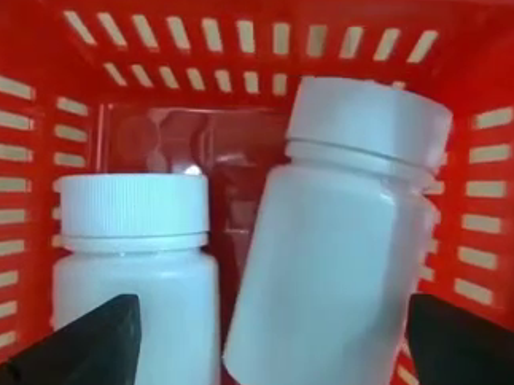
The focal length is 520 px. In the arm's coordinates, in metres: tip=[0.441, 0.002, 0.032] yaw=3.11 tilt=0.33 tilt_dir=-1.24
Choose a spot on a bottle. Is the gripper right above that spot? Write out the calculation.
Bottle: pixel (344, 221)
Spot straight below the gripper: (287, 320)
Gap right in the image ≈ 0.010 m
Gap up in the image ≈ 0.021 m
Image right, in the arm's axes = (cos(yaw), sin(yaw)) = (cos(3.11), sin(3.11)) = (-1.000, 0.032)
Image up, in the arm's axes = (-sin(yaw), cos(yaw)) = (-0.032, -1.000)
Move = gap right × image right + gap up × image up = 0.010 × (-1.000, 0.032) + 0.021 × (-0.032, -1.000) = (-0.011, -0.021) m
Goal = tip + move = (0.441, 0.002) + (-0.011, -0.021) = (0.430, -0.019) m
Length of the move = √((-0.011)² + (-0.021)²) = 0.024 m
Lined up (within 0.02 m)? 0.024 ≥ 0.02, so no
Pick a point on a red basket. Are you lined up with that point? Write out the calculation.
Red basket: pixel (118, 67)
Spot straight below the gripper: (287, 320)
Gap right in the image ≈ -0.043 m
Gap up in the image ≈ 0.058 m
Image right, in the arm's axes = (cos(yaw), sin(yaw)) = (cos(3.11), sin(3.11)) = (-1.000, 0.032)
Image up, in the arm's axes = (-sin(yaw), cos(yaw)) = (-0.032, -1.000)
Move = gap right × image right + gap up × image up = -0.043 × (-1.000, 0.032) + 0.058 × (-0.032, -1.000) = (0.041, -0.059) m
Goal = tip + move = (0.441, 0.002) + (0.041, -0.059) = (0.482, -0.057) m
Length of the move = √(0.041² + (-0.059)²) = 0.072 m
Lined up (within 0.02 m)? 0.072 ≥ 0.02, so no
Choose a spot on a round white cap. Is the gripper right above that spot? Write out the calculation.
Round white cap: pixel (358, 115)
Spot straight below the gripper: (287, 320)
Gap right in the image ≈ 0.014 m
Gap up in the image ≈ 0.042 m
Image right, in the arm's axes = (cos(yaw), sin(yaw)) = (cos(3.11), sin(3.11)) = (-1.000, 0.032)
Image up, in the arm's axes = (-sin(yaw), cos(yaw)) = (-0.032, -1.000)
Move = gap right × image right + gap up × image up = 0.014 × (-1.000, 0.032) + 0.042 × (-0.032, -1.000) = (-0.015, -0.042) m
Goal = tip + move = (0.441, 0.002) + (-0.015, -0.042) = (0.426, -0.040) m
Length of the move = √((-0.015)² + (-0.042)²) = 0.045 m
Lined up (within 0.02 m)? 0.045 ≥ 0.02, so no
